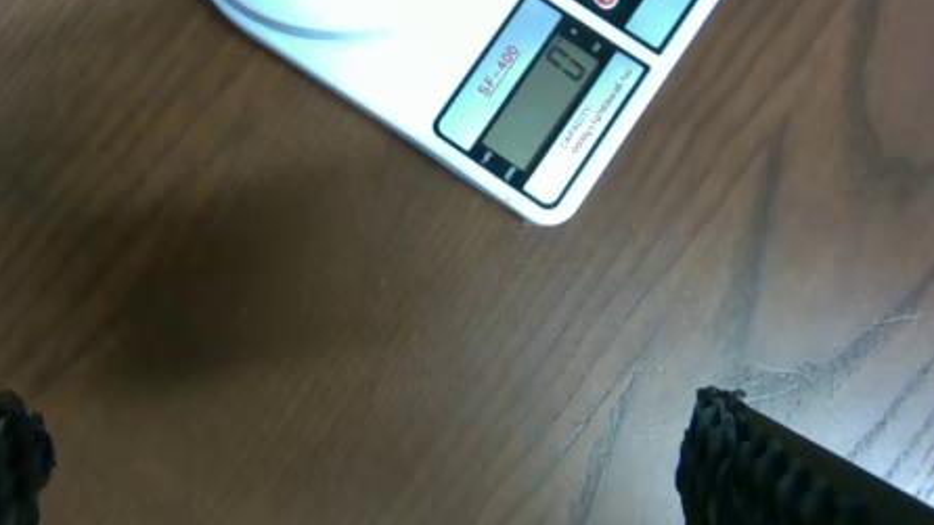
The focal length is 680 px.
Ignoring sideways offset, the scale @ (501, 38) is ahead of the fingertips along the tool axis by 19 cm.
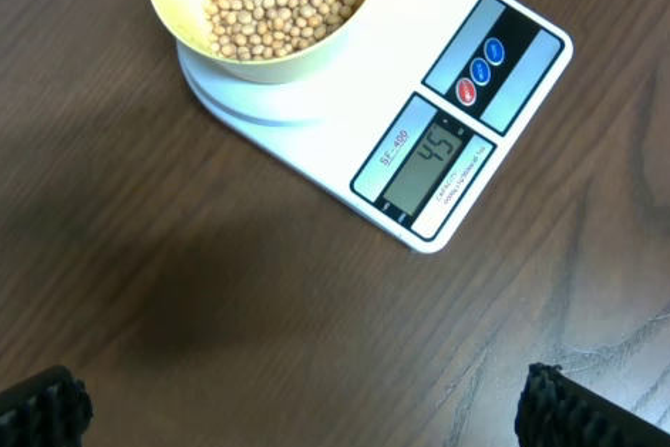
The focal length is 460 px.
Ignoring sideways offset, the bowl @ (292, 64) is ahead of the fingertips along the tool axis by 16 cm.
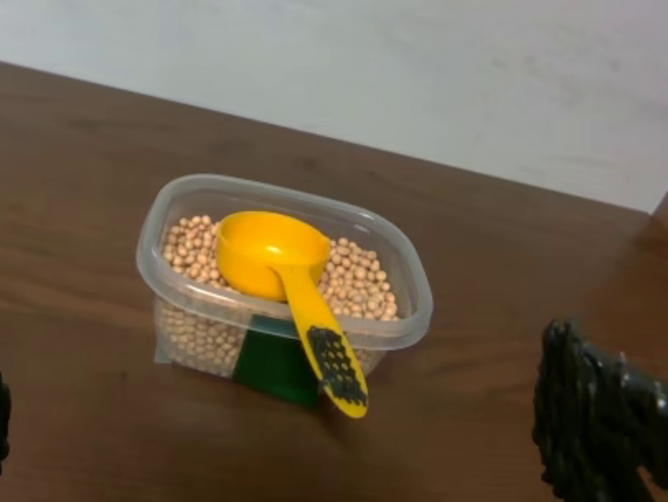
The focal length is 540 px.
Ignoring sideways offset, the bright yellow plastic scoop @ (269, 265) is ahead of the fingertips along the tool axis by 17 cm.
